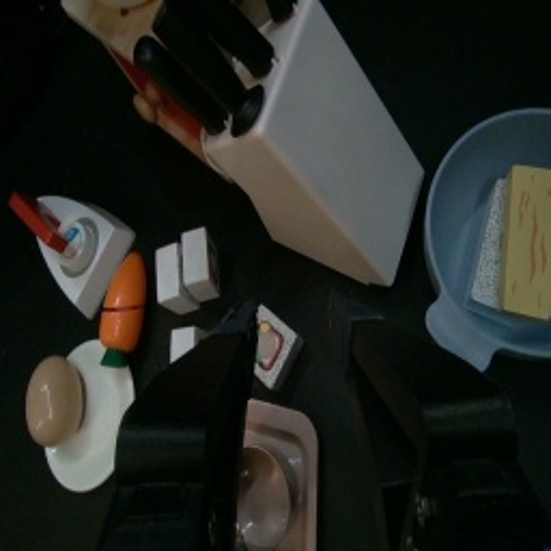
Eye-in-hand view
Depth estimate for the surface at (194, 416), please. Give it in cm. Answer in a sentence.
Along the camera's viewing axis, the surface at (194, 416) is 7.5 centimetres out.
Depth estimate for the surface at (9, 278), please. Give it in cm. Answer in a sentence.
Along the camera's viewing axis, the surface at (9, 278) is 40.6 centimetres out.
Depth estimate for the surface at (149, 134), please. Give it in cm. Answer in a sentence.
Along the camera's viewing axis, the surface at (149, 134) is 38.8 centimetres out.
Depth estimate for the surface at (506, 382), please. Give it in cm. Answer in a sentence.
Along the camera's viewing axis, the surface at (506, 382) is 23.5 centimetres out.
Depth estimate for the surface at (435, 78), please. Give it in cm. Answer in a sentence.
Along the camera's viewing axis, the surface at (435, 78) is 29.8 centimetres out.
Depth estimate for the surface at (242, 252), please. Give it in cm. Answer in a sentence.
Along the camera's viewing axis, the surface at (242, 252) is 31.9 centimetres out.
